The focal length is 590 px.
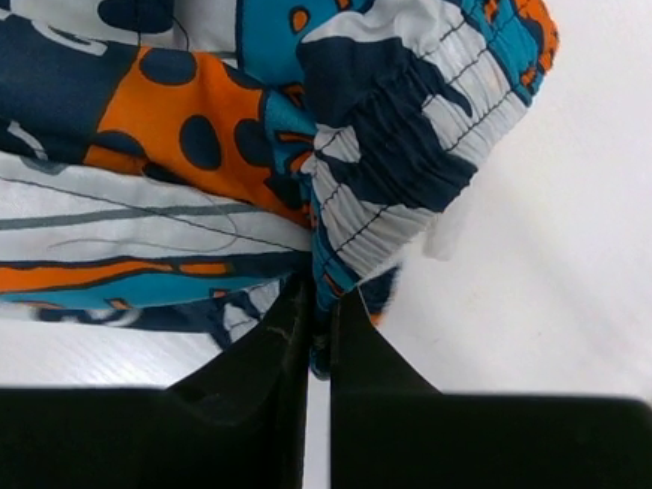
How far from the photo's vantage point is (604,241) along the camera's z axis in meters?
0.26

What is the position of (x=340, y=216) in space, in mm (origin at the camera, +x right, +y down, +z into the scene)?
(3, -6, 119)

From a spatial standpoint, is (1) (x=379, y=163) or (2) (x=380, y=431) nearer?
(2) (x=380, y=431)

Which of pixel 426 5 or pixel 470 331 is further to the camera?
pixel 470 331

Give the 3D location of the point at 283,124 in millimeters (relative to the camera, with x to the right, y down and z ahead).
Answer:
(-9, -27, 130)

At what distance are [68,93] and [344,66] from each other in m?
0.06

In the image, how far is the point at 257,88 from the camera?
132 millimetres

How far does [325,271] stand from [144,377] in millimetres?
119

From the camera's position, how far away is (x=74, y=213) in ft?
0.44

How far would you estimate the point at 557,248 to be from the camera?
0.828 ft

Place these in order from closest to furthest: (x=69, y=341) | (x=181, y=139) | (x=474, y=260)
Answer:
(x=181, y=139) < (x=69, y=341) < (x=474, y=260)

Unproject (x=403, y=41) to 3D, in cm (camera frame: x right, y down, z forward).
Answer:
(1.5, -3.8, 10.9)

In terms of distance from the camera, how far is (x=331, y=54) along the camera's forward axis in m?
0.12

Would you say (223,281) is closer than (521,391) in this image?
Yes

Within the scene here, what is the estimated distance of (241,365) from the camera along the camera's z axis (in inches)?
3.53

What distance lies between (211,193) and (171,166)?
0.01 metres

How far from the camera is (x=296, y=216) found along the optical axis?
14.2 cm

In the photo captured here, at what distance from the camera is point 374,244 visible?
0.390 ft

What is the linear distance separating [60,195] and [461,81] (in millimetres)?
90

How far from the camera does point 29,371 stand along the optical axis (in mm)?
203

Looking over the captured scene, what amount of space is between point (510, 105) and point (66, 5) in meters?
0.10

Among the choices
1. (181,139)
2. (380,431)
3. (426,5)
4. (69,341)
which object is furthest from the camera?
(69,341)

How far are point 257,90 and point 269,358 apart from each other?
6.6cm
